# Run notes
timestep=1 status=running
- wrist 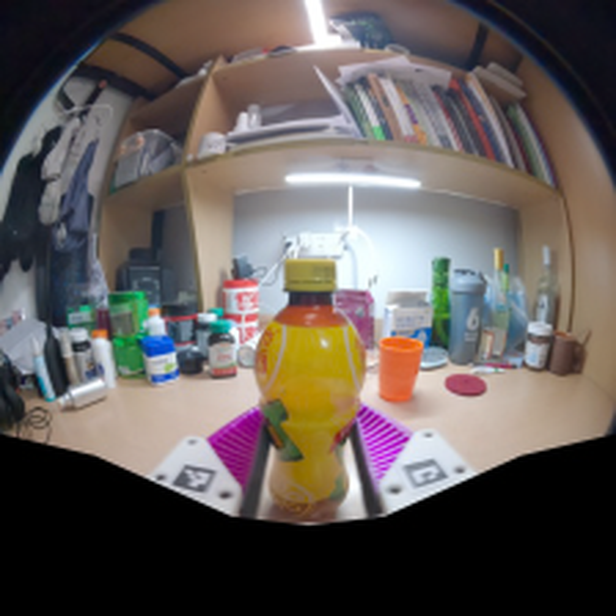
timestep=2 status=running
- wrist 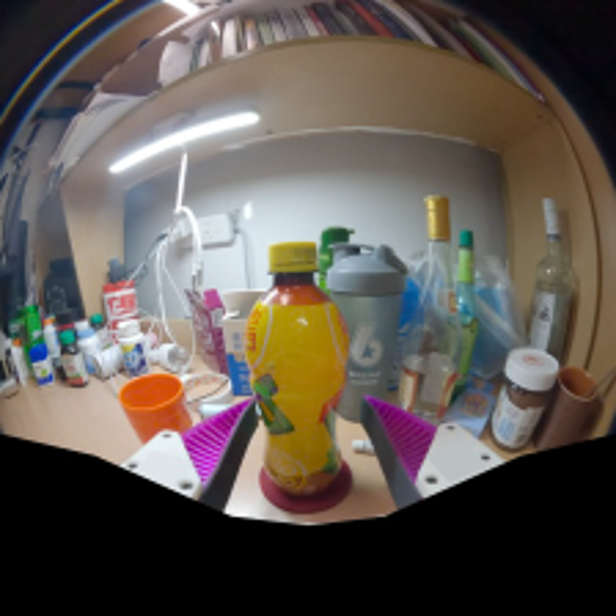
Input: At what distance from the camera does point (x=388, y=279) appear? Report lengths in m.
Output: 0.227m.
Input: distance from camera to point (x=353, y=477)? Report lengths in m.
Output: 0.194m.
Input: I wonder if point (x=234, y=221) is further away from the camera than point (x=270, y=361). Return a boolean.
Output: True
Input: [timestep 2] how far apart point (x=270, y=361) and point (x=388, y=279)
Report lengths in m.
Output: 0.152m.
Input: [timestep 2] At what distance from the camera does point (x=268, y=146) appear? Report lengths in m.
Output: 0.520m.
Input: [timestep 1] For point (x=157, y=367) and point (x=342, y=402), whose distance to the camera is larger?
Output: Point (x=157, y=367).
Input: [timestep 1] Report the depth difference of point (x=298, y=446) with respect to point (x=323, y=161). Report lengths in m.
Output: -0.347m.
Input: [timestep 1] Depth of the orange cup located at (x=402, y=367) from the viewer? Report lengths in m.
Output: 0.341m.
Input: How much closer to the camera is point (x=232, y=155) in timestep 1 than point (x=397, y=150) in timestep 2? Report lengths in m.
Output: 0.062m.
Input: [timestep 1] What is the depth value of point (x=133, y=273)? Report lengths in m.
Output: 0.502m.
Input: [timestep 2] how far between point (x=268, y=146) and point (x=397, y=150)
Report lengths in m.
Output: 0.330m.
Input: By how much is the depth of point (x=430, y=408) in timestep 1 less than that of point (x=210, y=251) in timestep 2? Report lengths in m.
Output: 0.278m.
